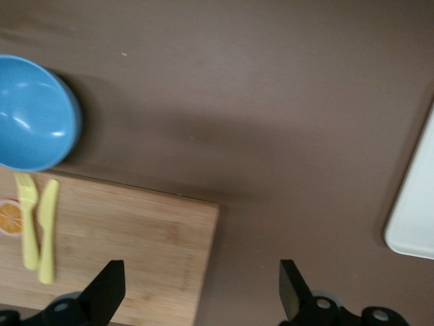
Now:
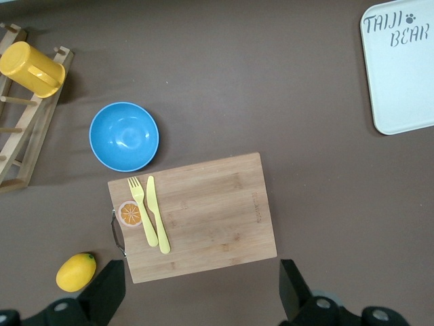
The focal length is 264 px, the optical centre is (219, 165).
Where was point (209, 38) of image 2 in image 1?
[213, 12]
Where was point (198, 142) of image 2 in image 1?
[140, 159]
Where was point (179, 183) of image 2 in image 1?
[92, 204]
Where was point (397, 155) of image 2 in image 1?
[391, 276]
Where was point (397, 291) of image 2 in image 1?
out of view
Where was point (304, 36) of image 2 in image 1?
[354, 73]
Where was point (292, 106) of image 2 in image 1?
[290, 165]
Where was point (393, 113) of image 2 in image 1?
[416, 227]
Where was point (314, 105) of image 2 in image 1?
[320, 175]
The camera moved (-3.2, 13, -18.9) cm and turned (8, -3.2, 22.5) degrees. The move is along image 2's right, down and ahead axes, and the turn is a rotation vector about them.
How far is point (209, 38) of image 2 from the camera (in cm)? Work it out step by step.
Match in image 1: (213, 12)
Lens distortion: small
With the camera's turn undone = (213, 12) rotated by (-8, 3.2, -22.5) degrees = (180, 68)
Disparity in y = 68 - 38 = 30 px
Pixels from centre = 68 - 165 = -97 px
Depth = (focal length · move down - pixels from centre · move ahead) / disparity = (264 · 13 - (-97) · (-18.9)) / 30 = (3432 - 1833.3) / 30 = 1598.7 / 30 = 53.3 cm
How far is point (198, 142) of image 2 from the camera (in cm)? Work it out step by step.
Match in image 1: (140, 159)
Lens distortion: small
With the camera's turn undone = (140, 159) rotated by (-8, 3.2, -22.5) degrees = (165, 223)
Disparity in y = 223 - 142 = 81 px
Pixels from centre = 223 - 165 = 58 px
Depth = (focal length · move down - pixels from centre · move ahead) / disparity = (264 · 13 - 58 · (-18.9)) / 81 = (3432 - (-1096.2)) / 81 = 4528.2 / 81 = 55.9 cm
